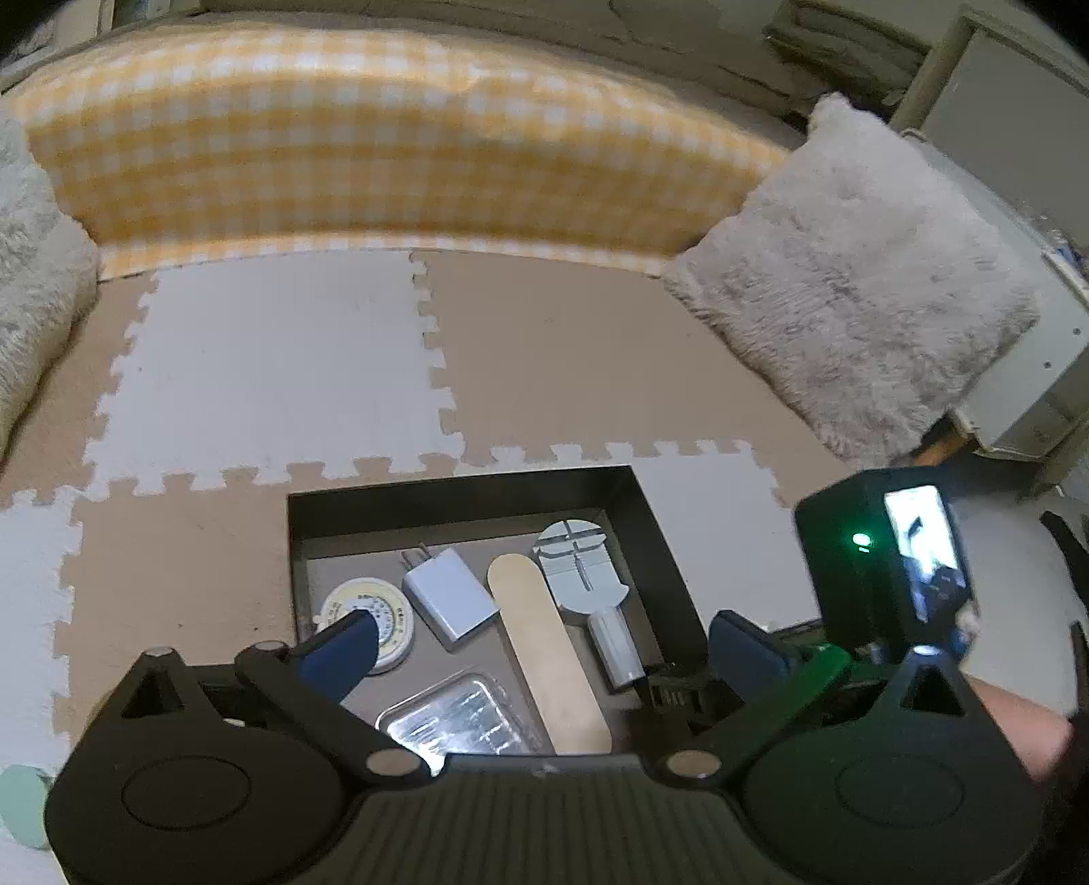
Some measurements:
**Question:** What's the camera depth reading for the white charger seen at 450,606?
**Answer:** 26.4 cm

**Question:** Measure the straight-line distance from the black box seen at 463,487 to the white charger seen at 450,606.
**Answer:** 6.4 cm

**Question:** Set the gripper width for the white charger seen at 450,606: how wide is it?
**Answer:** 3.8 cm

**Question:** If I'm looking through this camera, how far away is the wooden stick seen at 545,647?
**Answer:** 27.5 cm

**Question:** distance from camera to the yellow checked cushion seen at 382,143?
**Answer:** 36.2 cm

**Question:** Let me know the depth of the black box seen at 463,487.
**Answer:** 26.9 cm

